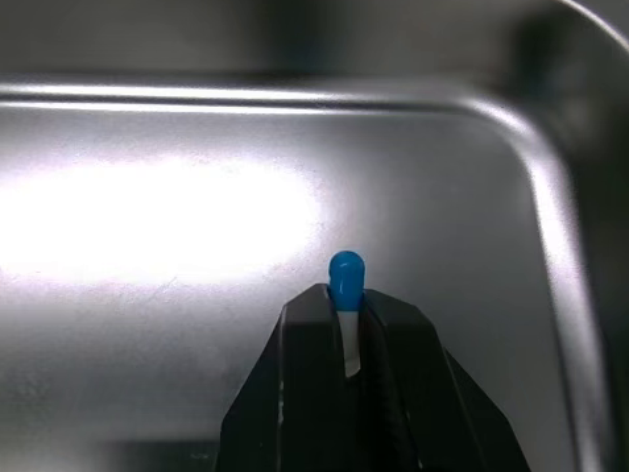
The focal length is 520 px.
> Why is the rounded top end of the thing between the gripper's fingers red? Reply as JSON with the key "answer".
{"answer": "It isn't red; the rounded top end is blue."}
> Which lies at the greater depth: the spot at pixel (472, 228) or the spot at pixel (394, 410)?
spot at pixel (472, 228)
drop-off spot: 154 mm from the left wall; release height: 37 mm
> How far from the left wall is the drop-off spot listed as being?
154 mm
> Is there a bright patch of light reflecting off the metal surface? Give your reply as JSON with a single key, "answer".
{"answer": "yes"}
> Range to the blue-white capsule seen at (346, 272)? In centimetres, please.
9.6
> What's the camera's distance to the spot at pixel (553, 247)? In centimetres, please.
11.8
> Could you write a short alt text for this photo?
A black gripper holds a small two-tone capsule over a shiny metal tray.
